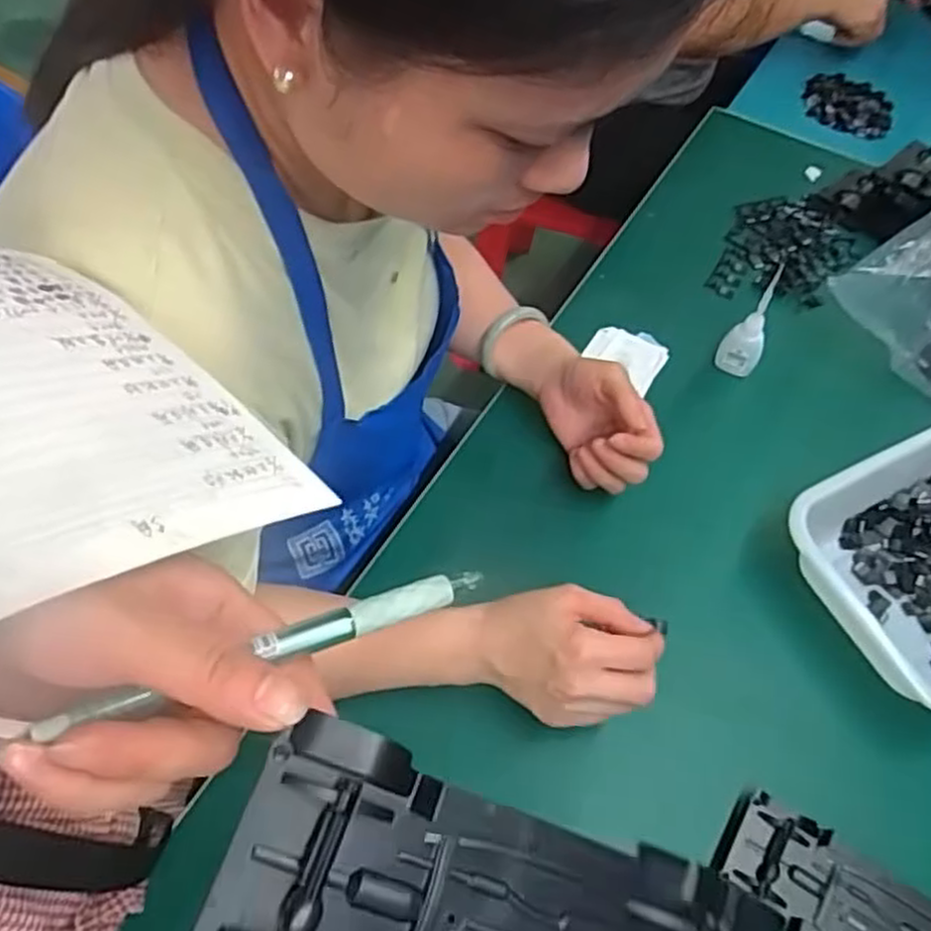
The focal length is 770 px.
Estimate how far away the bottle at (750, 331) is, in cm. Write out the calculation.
Edges: (784, 264), (716, 368)
Real size ≈ 10.9 cm
Size in the image = √((784 − 716)² + (368 − 264)²) = 124 px
Distance from the camera = focal length × real size / size in the image = 770 × 10.9 / 124 = 67.7 cm
